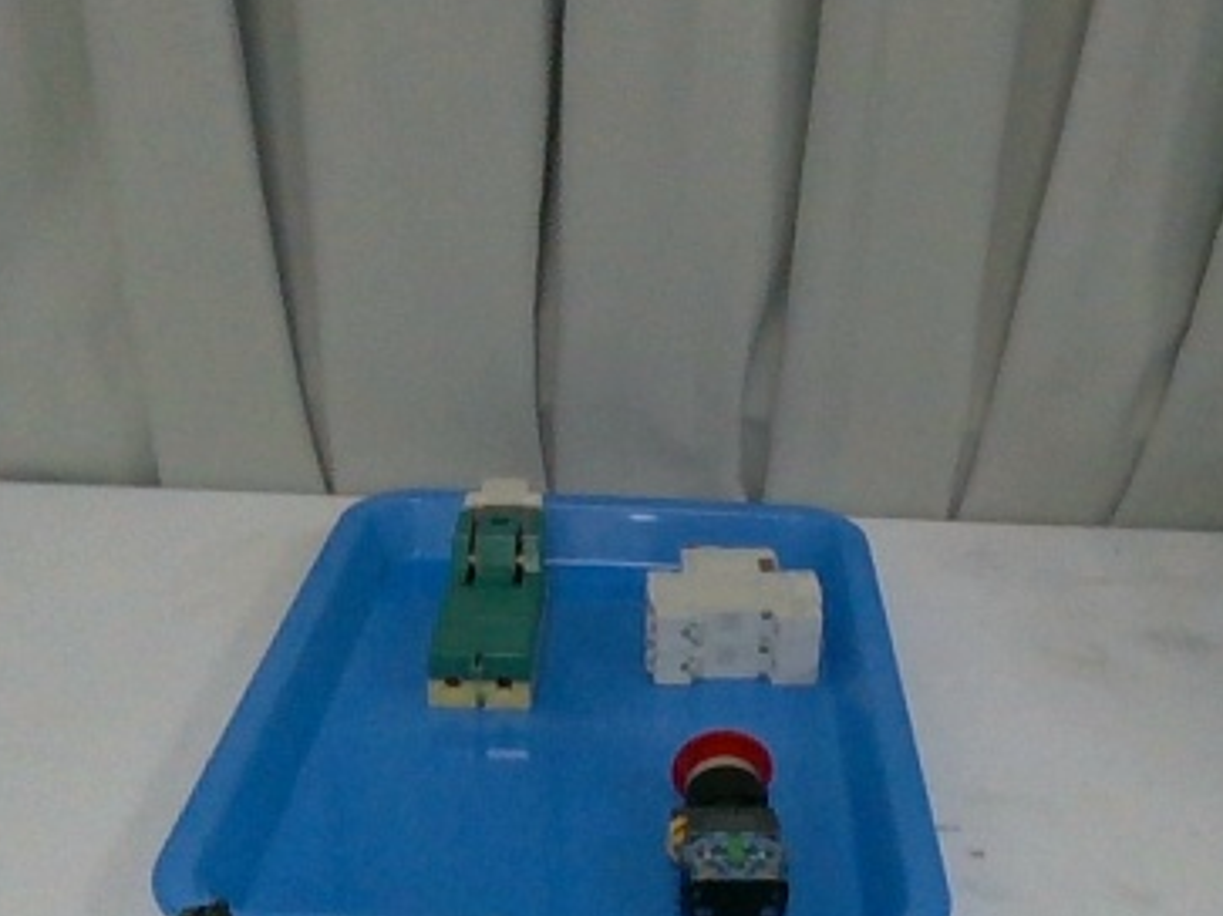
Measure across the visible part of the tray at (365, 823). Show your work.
True size: about 26.2 cm
Edge pixels: (236, 714), (915, 753)
Size in pixels = sqrt((915 - 236)^2 + (753 - 714)^2) = 680 px
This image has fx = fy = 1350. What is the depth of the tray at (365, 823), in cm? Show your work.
Depth = focal length * true size / size in pixels = 1350 * 26.2 / 680 = 52.0 cm
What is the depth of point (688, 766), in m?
0.501
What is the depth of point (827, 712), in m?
0.583
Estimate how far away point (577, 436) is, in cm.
71.3
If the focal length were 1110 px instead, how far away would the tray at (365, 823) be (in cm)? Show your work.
Depth = focal length * true size / size in pixels = 1110 * 26.2 / 680 = 42.8 cm
